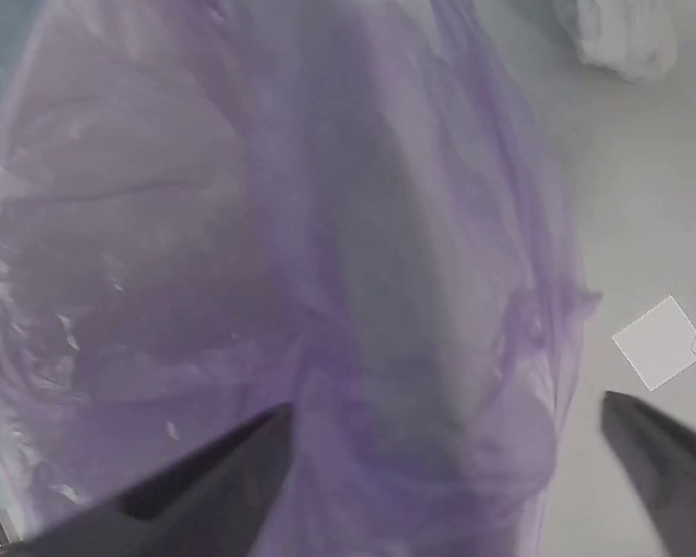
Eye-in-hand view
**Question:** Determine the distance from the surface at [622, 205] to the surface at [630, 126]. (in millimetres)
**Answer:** approx. 52 millimetres

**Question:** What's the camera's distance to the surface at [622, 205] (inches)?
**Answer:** approx. 7.9 inches

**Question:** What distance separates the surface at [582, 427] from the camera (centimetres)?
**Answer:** approx. 22.6 centimetres

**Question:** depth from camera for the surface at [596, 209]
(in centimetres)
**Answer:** approx. 21.0 centimetres

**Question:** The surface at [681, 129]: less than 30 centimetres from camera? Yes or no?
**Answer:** yes

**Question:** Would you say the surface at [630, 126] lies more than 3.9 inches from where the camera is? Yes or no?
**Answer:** yes

